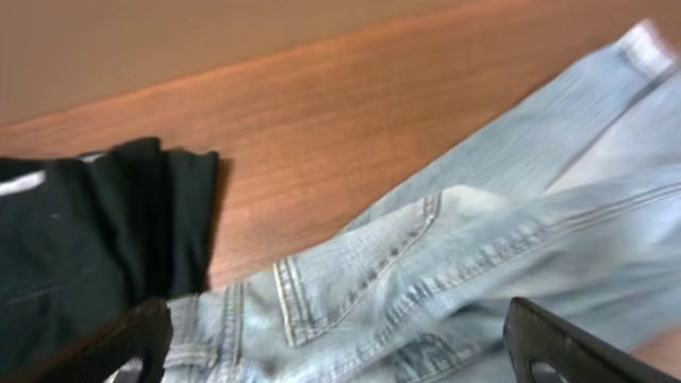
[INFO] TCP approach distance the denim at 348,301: 11.4 cm
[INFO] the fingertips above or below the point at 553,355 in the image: above
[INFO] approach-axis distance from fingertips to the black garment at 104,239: 15.3 cm
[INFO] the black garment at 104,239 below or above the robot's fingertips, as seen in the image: above
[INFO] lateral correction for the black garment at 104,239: left
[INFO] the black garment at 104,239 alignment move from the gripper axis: left: 18.5 cm; down: 7.9 cm
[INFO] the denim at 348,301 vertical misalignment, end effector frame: down: 10.4 cm
